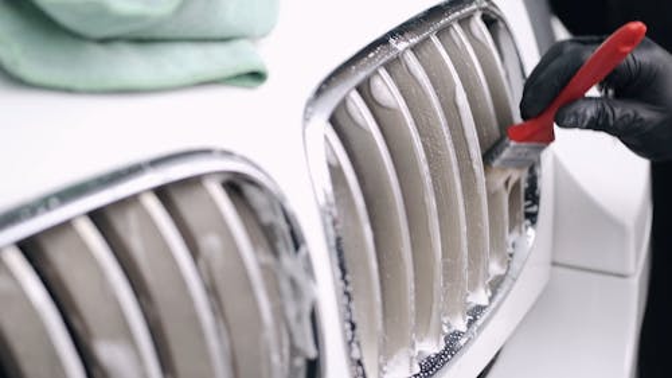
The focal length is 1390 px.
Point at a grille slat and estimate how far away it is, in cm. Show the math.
Pixel: (383, 226)
Edges: (354, 92), (410, 371)
Size in the image = √((410 − 354)² + (371 − 92)²) = 285 px
True size ≈ 21.3 cm
Distance = focal length × true size / size in the image = 1390 × 21.3 / 285 = 103.9 cm
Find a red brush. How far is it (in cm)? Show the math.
Pixel: (575, 89)
Edges: (499, 166), (641, 23)
Size in the image = √((641 − 499)² + (166 − 23)²) = 202 px
True size ≈ 17.0 cm
Distance = focal length × true size / size in the image = 1390 × 17.0 / 202 = 117.0 cm
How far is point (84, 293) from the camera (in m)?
0.85
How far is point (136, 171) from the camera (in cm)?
86.5
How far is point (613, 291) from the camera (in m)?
1.32
